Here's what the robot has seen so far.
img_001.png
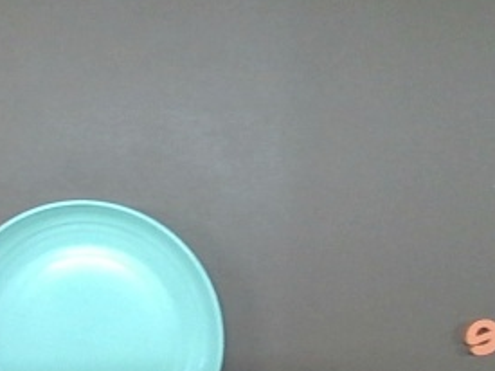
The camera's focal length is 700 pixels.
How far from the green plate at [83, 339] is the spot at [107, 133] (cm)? 15.0
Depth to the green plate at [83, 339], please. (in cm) 48.9
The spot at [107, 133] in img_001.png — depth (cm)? 50.9
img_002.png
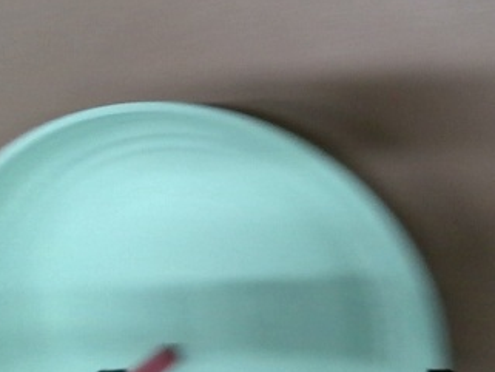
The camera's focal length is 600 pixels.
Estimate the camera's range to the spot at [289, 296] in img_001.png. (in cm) 51.6
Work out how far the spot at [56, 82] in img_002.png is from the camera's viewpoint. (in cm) 23.8
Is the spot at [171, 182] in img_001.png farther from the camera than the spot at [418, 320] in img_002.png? Yep.
